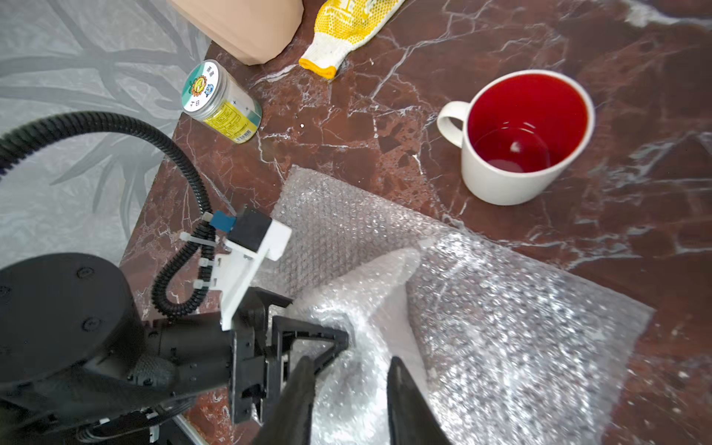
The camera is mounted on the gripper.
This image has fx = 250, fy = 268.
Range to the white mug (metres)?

That's 0.215 meters.

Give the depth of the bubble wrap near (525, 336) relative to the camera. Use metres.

It's about 0.230 meters away.

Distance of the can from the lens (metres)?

It's roughly 0.356 meters from the lens.

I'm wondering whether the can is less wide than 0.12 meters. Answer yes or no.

yes

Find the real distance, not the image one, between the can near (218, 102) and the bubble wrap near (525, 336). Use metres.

Best guess: 0.450 meters.

